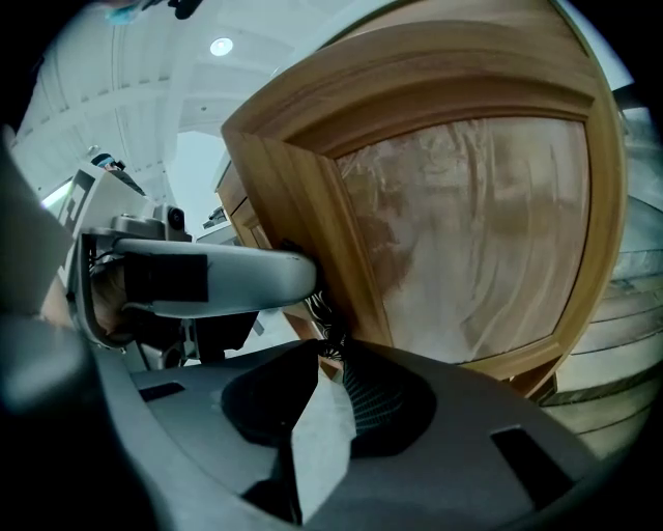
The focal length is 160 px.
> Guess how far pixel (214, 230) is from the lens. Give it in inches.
about 31.6 inches
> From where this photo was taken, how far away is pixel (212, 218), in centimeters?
about 225.9 centimeters
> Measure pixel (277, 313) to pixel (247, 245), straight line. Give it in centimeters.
about 92.4 centimeters
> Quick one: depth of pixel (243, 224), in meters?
about 0.307 meters
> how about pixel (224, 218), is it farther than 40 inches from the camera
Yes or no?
yes
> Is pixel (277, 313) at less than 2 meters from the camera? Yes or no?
yes
